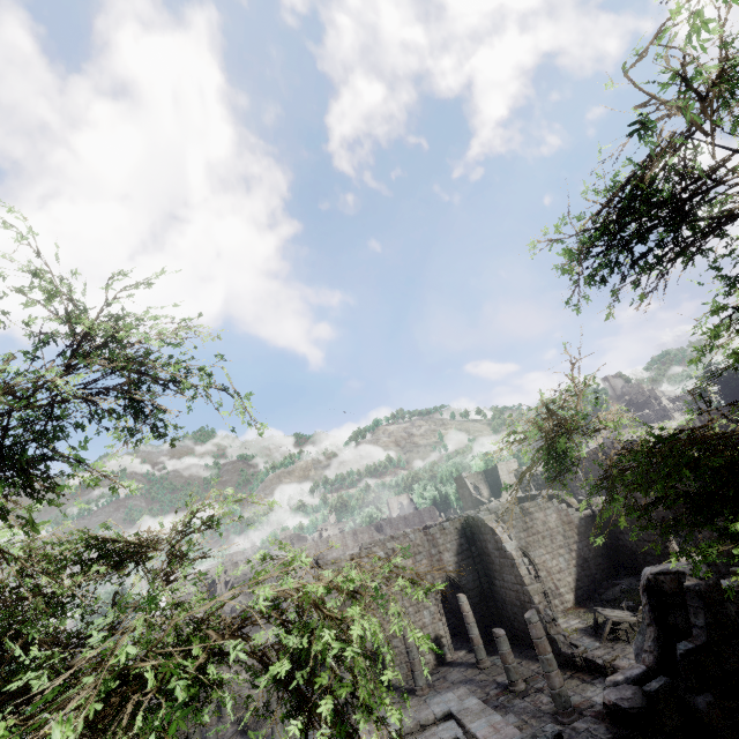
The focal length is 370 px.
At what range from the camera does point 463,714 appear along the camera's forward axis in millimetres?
14781

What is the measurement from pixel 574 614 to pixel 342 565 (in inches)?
566

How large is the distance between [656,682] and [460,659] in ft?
65.2

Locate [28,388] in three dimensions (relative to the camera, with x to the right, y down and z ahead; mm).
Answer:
(-2456, 137, 2660)

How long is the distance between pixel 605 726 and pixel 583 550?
24323 millimetres

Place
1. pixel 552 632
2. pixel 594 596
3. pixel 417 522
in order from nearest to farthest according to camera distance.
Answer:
pixel 552 632
pixel 594 596
pixel 417 522

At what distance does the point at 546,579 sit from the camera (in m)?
24.2

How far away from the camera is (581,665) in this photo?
52.9 feet

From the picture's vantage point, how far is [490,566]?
22.5m

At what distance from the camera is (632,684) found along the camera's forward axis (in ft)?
18.2

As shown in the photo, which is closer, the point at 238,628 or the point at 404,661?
the point at 238,628

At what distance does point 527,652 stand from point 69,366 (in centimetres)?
2455

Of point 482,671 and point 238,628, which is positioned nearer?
point 238,628

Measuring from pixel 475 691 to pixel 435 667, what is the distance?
4715 millimetres

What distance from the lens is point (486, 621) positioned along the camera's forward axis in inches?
886

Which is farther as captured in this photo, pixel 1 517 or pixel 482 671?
pixel 482 671

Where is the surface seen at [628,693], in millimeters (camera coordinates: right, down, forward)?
(3686, 4605, 5254)

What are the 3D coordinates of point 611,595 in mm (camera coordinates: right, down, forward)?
(14782, 13794, 22578)

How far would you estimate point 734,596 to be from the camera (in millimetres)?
9680

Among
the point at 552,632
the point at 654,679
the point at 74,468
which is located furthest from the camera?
the point at 552,632

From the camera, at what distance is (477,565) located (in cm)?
2355

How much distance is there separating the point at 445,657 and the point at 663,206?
85.5ft

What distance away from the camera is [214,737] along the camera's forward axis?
62.1 feet
